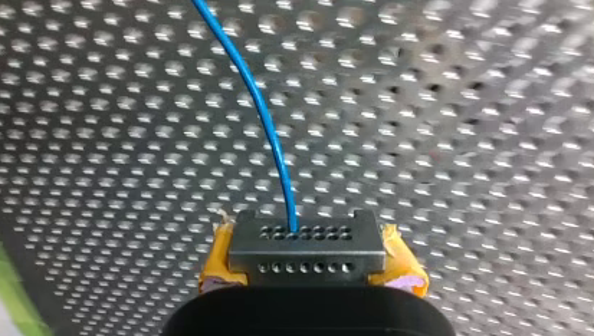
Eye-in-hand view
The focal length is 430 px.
Measured from the camera, the point at (517, 19) is 7.6 inches away.
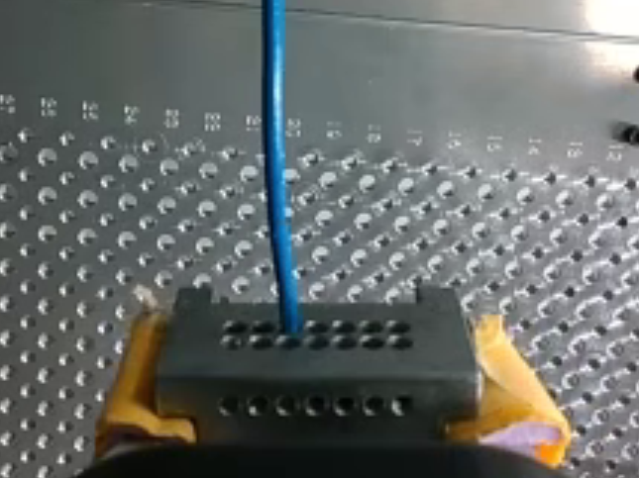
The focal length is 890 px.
Measured from the camera, the point at (459, 13) is 16.6 inches away.
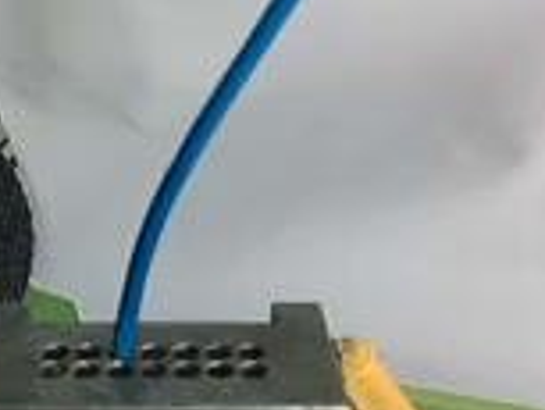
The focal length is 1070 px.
Measured from the camera, the point at (511, 62) is 13.5 inches away.
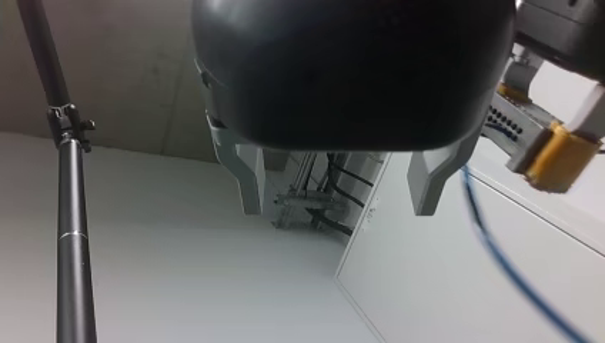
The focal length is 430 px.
Measured from the camera, the point at (500, 220) is 47.6 inches away.
